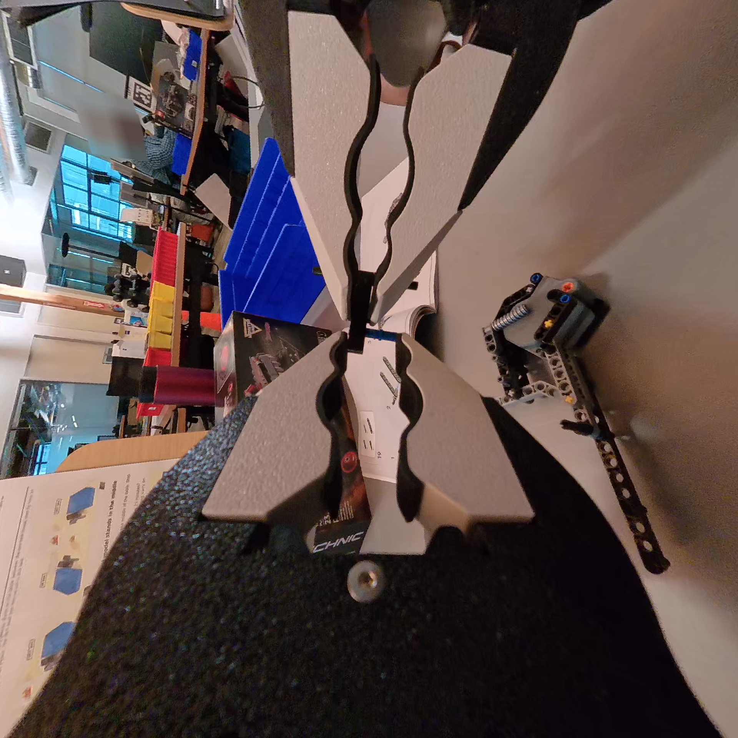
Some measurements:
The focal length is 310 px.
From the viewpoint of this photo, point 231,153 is 3284 millimeters away.
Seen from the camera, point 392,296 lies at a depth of 139 millimeters.
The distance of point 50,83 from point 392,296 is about 8084 millimeters.
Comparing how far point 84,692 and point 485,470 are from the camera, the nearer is point 84,692.
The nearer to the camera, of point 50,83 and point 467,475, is point 467,475.
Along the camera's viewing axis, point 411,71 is 113 millimeters out.
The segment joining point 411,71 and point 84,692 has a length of 176 millimeters.
